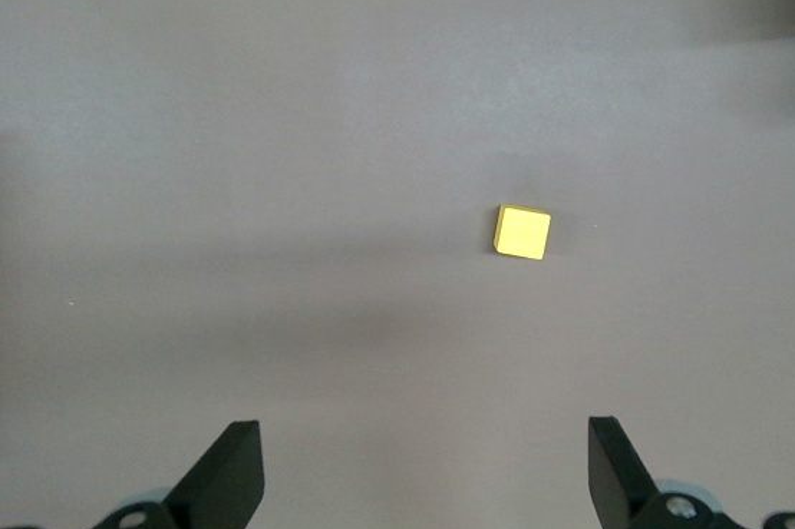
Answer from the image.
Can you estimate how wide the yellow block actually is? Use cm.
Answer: 5.6
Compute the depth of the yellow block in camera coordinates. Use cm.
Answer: 60.0
